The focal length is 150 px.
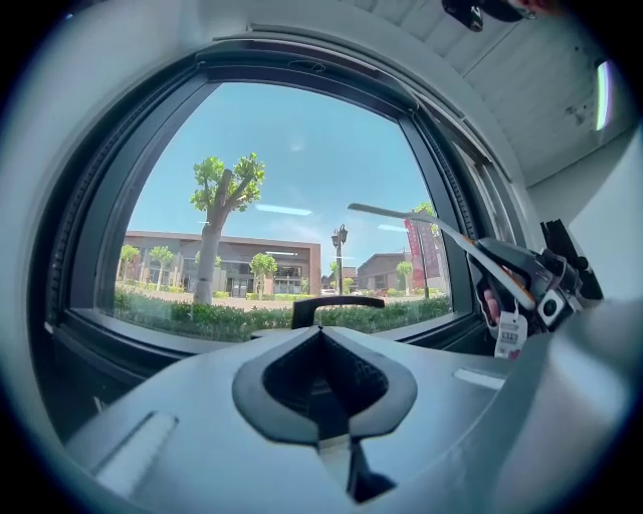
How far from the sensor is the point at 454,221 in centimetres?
30.7

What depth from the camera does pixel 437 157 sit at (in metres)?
0.340

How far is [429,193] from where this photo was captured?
1.210ft
